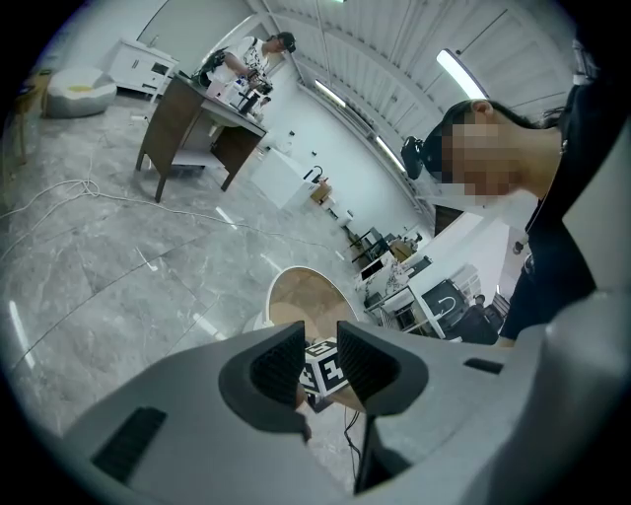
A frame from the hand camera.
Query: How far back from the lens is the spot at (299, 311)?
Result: It's about 33.0 inches away.
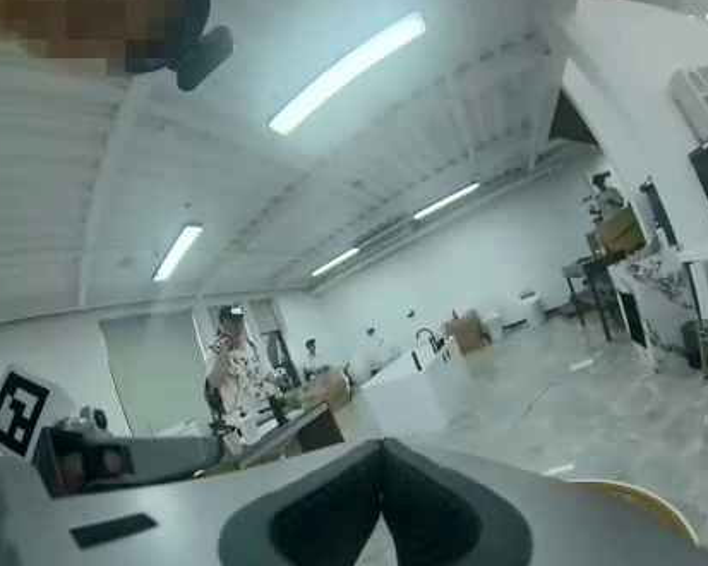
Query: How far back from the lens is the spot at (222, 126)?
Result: It's about 69.5 inches away.
